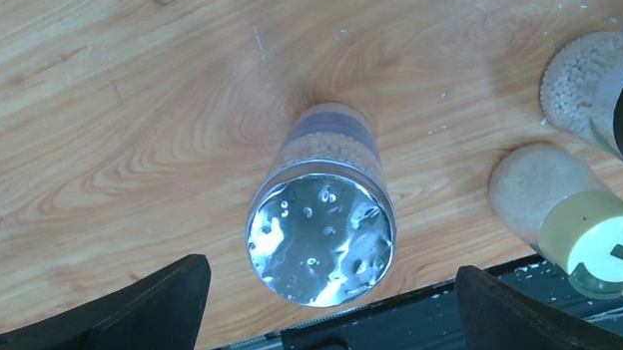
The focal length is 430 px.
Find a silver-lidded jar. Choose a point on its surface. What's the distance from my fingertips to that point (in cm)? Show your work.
Where the fingertips would meet: at (329, 265), depth ~ 14.9 cm
Silver-lidded jar: at (319, 232), depth ~ 15.9 cm
Ahead = object depth - fingertip depth = 15.9 - 14.9 = 1.0 cm
Right of the fingertips ~ -0.4 cm
Down from the fingertips ~ -1.1 cm
Straight-line distance = sqrt(ahead**2 + right**2 + down**2) = sqrt(1.0**2 + (-0.4)**2 + (-1.1)**2) = 1.5 cm
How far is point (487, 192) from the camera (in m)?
0.308
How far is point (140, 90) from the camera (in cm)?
28.8
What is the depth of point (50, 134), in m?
0.302
